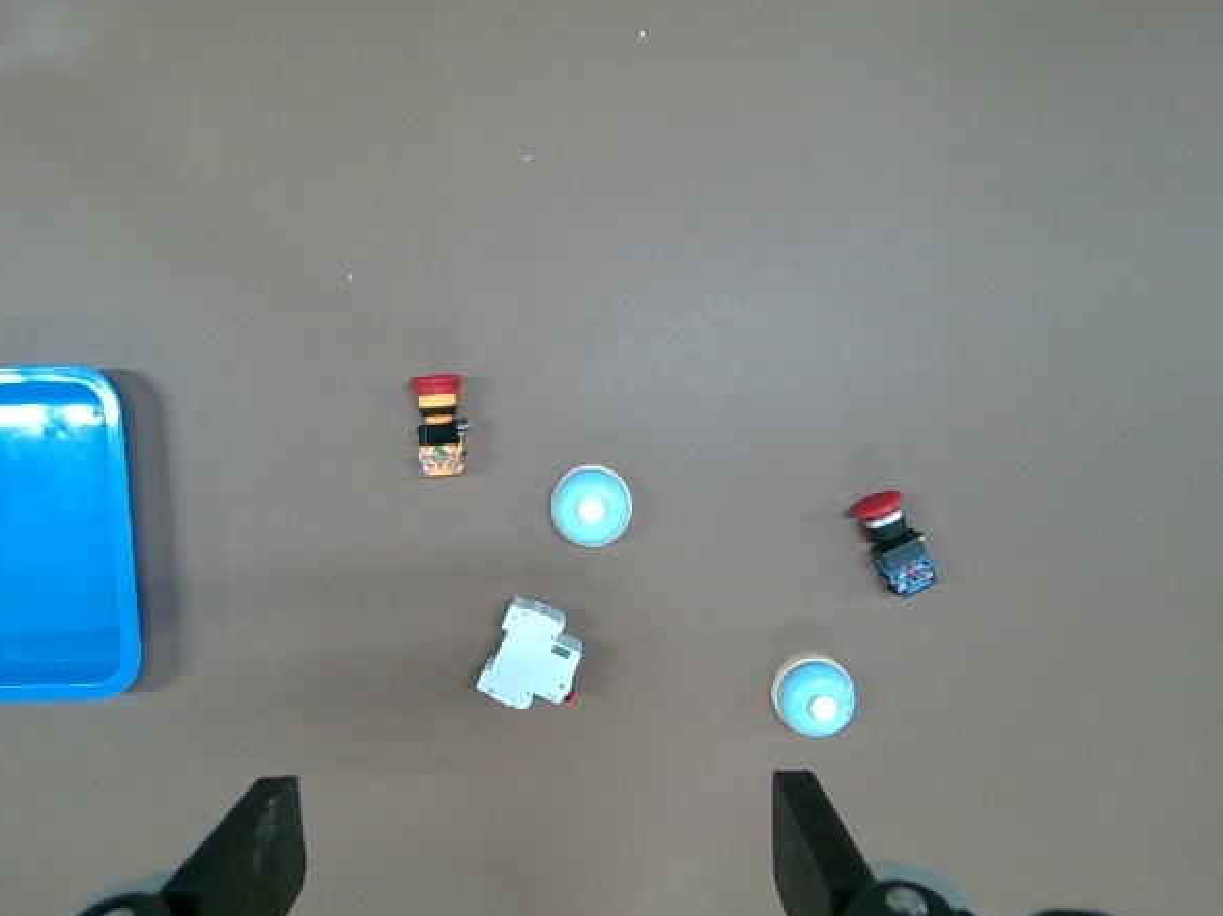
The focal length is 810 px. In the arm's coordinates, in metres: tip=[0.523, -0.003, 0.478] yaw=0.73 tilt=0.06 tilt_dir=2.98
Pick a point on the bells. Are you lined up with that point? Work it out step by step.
Bells: at (593, 508)
Going straight down, the gripper lands at: (592, 534)
Error right in the picture ≈ 0.001 m
Error up in the picture ≈ 0.021 m
Picture right, in the arm's axes = (cos(yaw), sin(yaw)) = (cos(0.73), sin(0.73)) = (0.745, 0.667)
Picture up, in the arm's axes = (-sin(yaw), cos(yaw)) = (-0.667, 0.745)
Move = error right * picture right + error up * picture up = 0.001 * (0.745, 0.667) + 0.021 * (-0.667, 0.745) = (-0.013, 0.016) m
Target = tip + move = (0.523, -0.003) + (-0.013, 0.016) = (0.510, 0.013) m
Length of the move = sqrt((-0.013)^2 + 0.016^2) = 0.021 m
Lined up (within 0.02 m)? 0.021 >= 0.02, so no
